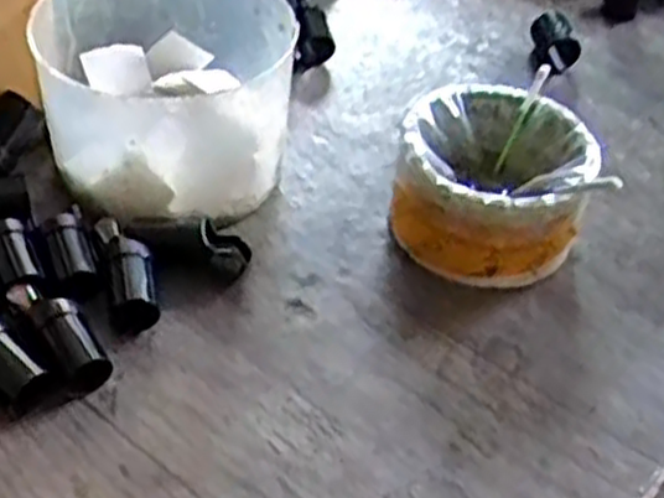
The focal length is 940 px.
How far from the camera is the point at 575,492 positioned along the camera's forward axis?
35.1cm

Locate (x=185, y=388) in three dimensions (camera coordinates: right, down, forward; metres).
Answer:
(-0.058, 0.055, 0.370)

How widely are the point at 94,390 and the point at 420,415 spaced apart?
12.7 centimetres

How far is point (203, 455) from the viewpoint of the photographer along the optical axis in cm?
35.0

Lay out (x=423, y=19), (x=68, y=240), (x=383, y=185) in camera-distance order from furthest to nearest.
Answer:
(x=423, y=19)
(x=383, y=185)
(x=68, y=240)

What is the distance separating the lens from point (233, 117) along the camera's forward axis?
0.411 m

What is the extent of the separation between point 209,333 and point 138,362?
0.105 ft

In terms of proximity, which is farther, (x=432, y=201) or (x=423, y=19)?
(x=423, y=19)

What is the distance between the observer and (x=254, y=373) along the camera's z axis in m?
0.376

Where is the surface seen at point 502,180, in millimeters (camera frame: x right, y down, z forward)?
(79, -32, 437)

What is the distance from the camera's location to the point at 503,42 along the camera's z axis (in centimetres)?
55.1

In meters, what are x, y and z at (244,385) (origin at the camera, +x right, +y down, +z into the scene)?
(-0.035, 0.054, 0.372)

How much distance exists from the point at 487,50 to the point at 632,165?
4.54 inches

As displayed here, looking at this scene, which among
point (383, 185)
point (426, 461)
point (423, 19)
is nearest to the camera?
point (426, 461)

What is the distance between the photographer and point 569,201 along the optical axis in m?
0.386

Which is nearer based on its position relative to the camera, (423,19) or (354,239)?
(354,239)

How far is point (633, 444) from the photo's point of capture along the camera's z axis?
1.206ft

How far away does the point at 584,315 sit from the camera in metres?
0.414

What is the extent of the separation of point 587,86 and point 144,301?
0.949ft

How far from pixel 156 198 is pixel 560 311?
0.182 m

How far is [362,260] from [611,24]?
10.53 inches

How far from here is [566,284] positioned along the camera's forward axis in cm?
42.3

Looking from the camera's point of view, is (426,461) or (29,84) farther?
(29,84)
